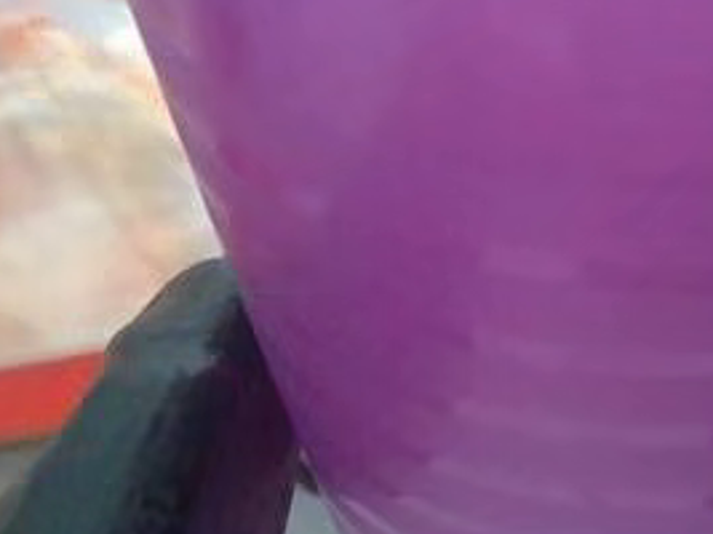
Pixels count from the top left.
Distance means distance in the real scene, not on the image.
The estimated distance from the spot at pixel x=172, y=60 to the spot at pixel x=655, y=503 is four centimetres.
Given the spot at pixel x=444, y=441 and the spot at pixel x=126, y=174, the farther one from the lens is the spot at pixel x=126, y=174.
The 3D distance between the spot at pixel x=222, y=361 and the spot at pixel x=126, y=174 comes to twenty-eight centimetres.
